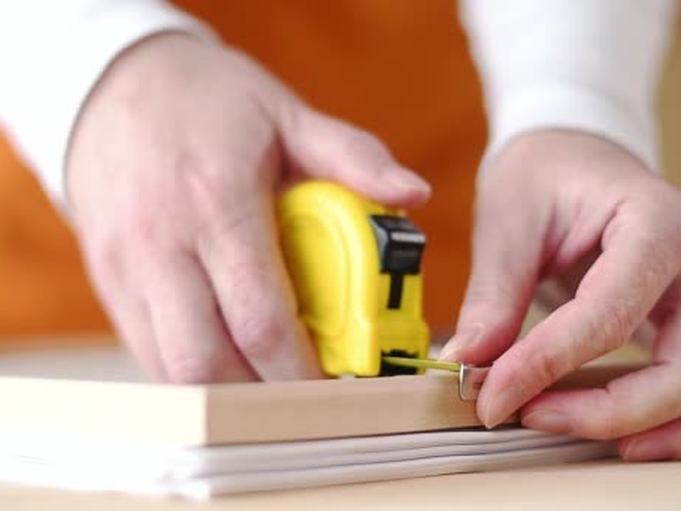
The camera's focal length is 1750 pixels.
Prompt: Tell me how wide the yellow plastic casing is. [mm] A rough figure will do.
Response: around 38mm

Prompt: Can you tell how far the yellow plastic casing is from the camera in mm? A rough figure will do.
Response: around 539mm

